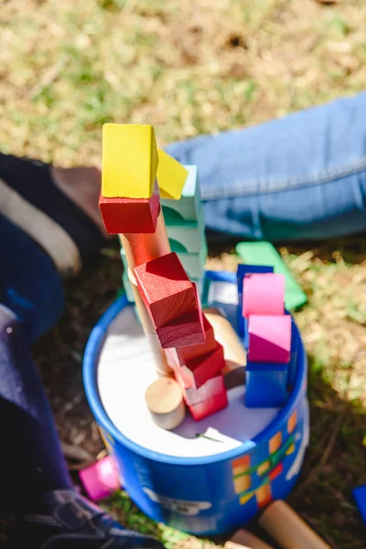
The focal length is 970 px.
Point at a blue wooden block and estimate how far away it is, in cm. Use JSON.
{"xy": [240, 282], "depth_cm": 70.2}
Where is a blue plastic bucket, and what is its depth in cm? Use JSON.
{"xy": [206, 476], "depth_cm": 69.0}
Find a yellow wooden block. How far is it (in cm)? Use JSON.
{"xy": [128, 161], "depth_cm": 55.7}
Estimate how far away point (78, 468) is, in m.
0.827
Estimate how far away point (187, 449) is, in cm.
69.6
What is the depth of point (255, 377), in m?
0.673
